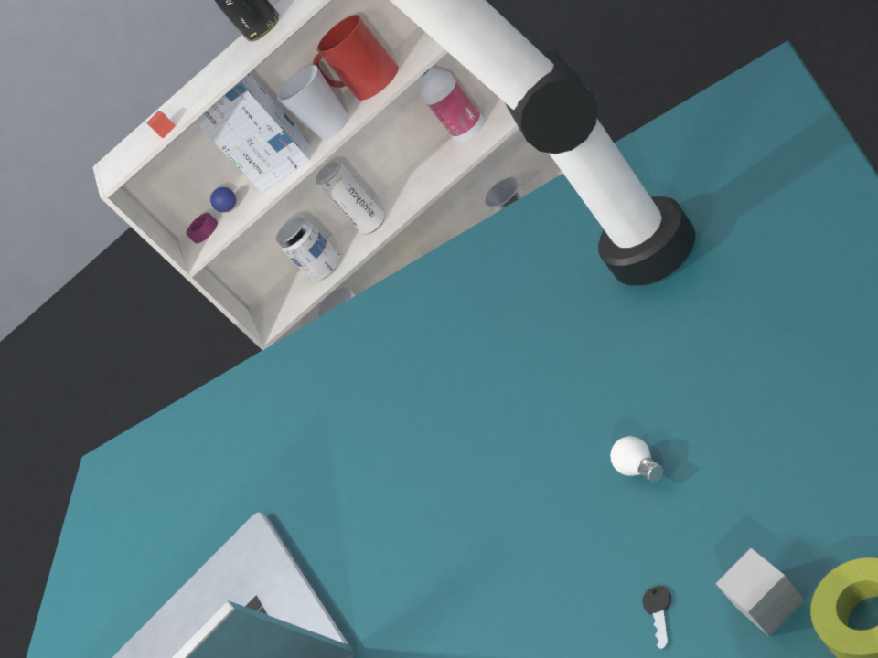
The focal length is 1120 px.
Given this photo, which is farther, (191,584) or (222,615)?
(191,584)

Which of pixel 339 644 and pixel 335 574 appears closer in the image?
pixel 339 644

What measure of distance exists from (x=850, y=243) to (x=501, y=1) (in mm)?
2532

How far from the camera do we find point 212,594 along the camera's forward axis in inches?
40.83

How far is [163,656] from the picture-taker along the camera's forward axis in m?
1.020

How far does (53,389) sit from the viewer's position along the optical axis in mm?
3324

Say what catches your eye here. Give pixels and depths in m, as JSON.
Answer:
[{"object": "bulb", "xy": [635, 459], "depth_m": 0.821}, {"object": "key", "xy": [658, 610], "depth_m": 0.749}]

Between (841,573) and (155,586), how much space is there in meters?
0.704

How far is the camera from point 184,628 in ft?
3.376

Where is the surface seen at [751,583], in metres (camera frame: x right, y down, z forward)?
(0.191, 0.156, 0.686)

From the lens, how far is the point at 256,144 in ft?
5.888

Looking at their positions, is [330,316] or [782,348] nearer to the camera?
[782,348]

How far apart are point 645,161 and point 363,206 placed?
0.876 meters

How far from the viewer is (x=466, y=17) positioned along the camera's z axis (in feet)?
2.707

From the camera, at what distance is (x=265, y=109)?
176.5cm

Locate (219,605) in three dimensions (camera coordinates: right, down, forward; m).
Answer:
(-0.199, 0.252, 1.020)

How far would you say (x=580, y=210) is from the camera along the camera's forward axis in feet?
3.647

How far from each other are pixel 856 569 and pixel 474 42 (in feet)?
1.487
